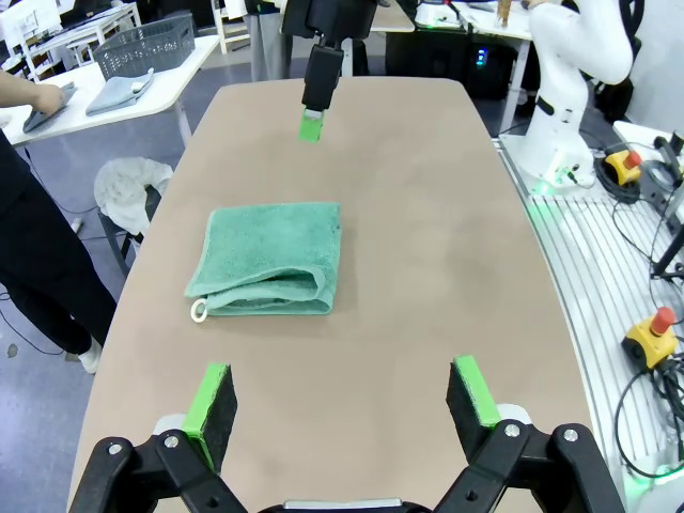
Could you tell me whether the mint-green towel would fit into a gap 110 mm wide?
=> No
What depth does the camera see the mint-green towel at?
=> 511 mm
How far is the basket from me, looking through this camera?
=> 946 mm
